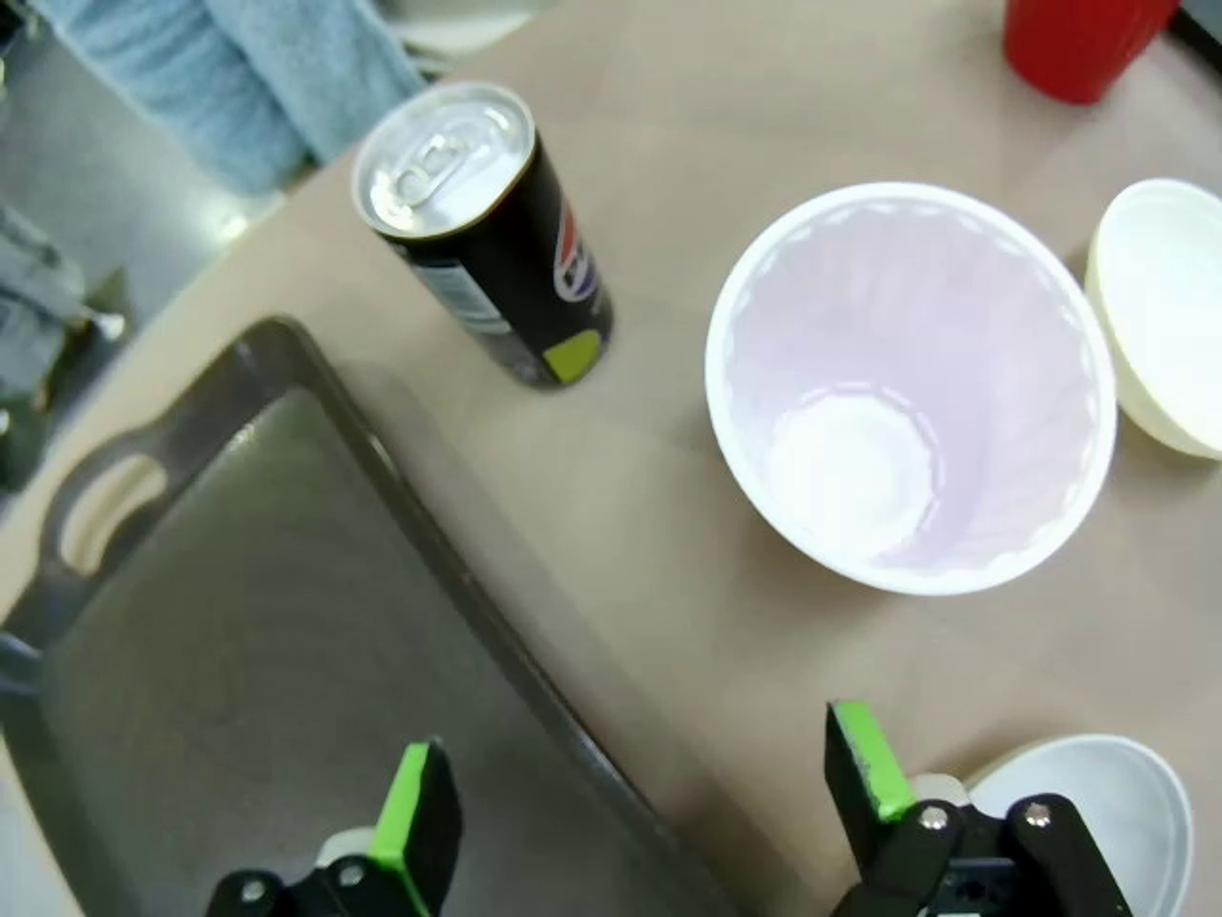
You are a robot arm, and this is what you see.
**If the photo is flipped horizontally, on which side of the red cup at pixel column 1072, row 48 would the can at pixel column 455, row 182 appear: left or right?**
right

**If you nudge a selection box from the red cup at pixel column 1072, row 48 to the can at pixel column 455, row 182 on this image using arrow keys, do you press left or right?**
left

